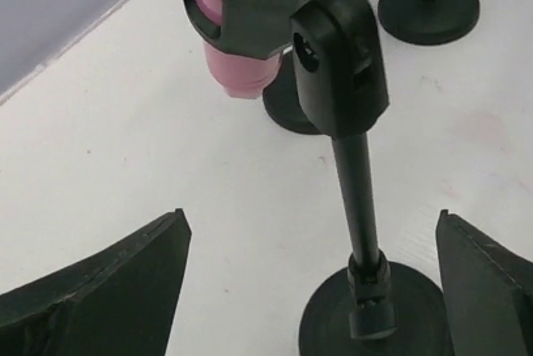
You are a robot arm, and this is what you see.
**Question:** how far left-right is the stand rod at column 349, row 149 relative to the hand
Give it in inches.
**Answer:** right: 0.4 inches

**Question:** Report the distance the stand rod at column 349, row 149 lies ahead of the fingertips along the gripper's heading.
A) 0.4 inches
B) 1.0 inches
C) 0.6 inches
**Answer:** B)

